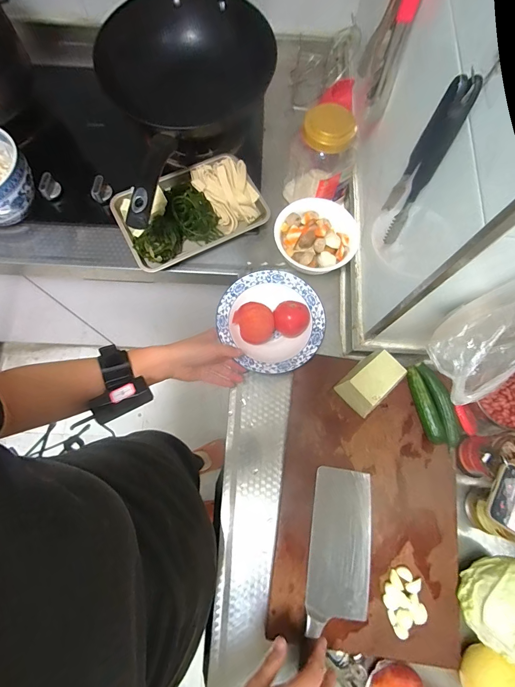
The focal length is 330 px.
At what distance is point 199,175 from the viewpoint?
638 millimetres

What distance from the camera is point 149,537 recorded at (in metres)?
0.337

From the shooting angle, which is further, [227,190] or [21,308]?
[21,308]

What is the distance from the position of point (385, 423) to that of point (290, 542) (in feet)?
0.761

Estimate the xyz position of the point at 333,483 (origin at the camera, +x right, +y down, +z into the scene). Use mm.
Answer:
(116, 214, 506)

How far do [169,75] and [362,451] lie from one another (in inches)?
33.51

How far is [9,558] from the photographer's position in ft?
0.662

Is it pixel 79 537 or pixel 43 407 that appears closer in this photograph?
pixel 79 537

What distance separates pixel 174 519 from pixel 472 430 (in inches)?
18.27

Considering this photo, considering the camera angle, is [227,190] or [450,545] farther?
[227,190]

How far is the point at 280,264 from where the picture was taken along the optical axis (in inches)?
25.02

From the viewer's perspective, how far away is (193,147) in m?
0.686

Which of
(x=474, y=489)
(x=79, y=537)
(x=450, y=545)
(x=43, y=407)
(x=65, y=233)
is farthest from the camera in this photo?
(x=65, y=233)

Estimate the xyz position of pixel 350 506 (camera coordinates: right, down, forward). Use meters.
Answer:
(0.139, 0.244, 0.496)

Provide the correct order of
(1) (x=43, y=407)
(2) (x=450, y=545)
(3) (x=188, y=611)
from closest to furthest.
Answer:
(3) (x=188, y=611), (1) (x=43, y=407), (2) (x=450, y=545)

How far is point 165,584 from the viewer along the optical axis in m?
0.324

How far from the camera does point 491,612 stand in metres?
0.418

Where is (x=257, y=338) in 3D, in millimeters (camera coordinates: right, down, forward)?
(0, -9, 531)

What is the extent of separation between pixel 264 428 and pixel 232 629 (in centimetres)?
39.4

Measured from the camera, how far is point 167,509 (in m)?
0.387

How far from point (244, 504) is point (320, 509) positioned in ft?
0.979

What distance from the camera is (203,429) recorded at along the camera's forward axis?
4.360ft

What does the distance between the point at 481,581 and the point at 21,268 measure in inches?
35.40
